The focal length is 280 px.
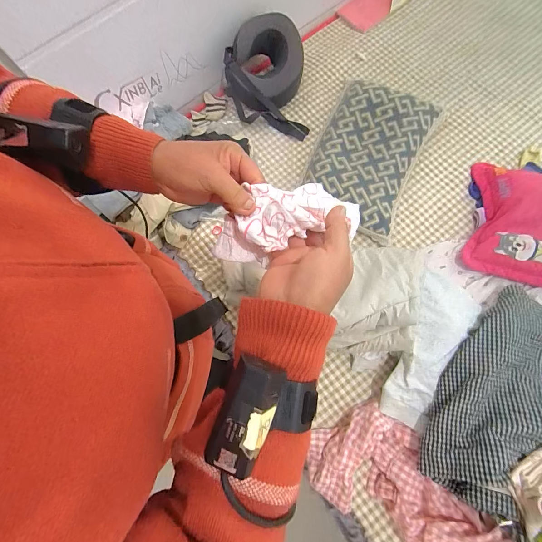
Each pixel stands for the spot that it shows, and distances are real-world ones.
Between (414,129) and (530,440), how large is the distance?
2.513 ft

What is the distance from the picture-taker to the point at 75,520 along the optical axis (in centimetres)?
11.5

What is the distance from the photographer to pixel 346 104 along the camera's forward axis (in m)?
0.823

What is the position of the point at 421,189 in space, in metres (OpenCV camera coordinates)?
(0.437, -0.236, 0.802)

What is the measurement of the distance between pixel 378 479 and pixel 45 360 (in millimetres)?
733

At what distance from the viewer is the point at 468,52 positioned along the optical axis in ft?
3.017

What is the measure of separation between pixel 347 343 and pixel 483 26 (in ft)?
3.965

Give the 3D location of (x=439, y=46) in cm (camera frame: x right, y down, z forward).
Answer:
(56.7, -75.3, 93.0)

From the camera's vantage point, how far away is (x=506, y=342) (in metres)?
0.566

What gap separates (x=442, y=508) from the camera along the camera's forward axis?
1.845ft

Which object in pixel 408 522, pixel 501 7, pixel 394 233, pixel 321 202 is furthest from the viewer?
pixel 501 7

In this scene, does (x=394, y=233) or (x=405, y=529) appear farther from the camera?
(x=394, y=233)

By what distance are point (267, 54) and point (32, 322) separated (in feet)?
3.265

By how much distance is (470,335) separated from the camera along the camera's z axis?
1.988ft

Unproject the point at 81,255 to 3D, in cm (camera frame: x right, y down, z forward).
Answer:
(-13.6, -1.1, 19.8)

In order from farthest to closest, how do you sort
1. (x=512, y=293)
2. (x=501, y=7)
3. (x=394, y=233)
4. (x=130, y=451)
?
(x=501, y=7), (x=394, y=233), (x=512, y=293), (x=130, y=451)

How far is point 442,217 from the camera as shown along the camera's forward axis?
0.786 m

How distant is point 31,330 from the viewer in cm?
14.3

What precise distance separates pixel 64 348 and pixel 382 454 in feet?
2.243

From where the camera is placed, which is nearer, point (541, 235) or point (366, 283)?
point (366, 283)

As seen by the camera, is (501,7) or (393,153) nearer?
(393,153)

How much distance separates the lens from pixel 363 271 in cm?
64.0

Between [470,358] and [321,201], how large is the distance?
53.4cm
